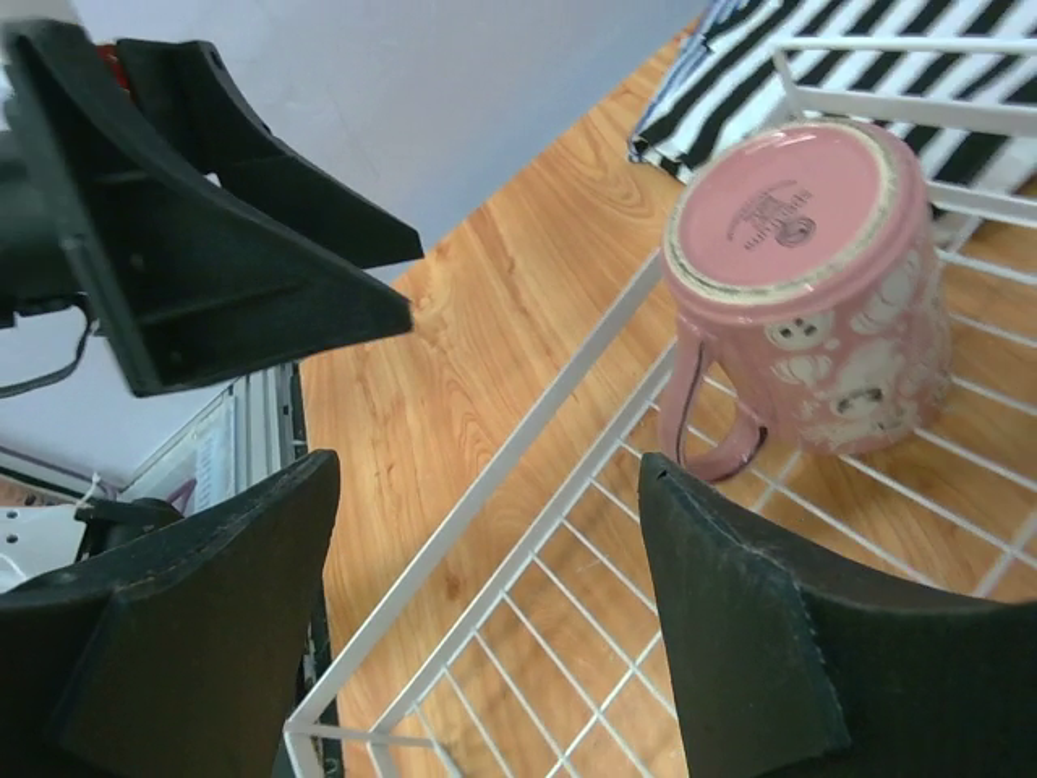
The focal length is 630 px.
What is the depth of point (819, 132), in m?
0.21
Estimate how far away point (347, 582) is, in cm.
48.2
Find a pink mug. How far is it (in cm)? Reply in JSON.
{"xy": [801, 263], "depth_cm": 19.5}
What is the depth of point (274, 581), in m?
0.11
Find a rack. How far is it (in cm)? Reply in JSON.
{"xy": [595, 701], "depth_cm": 33.1}
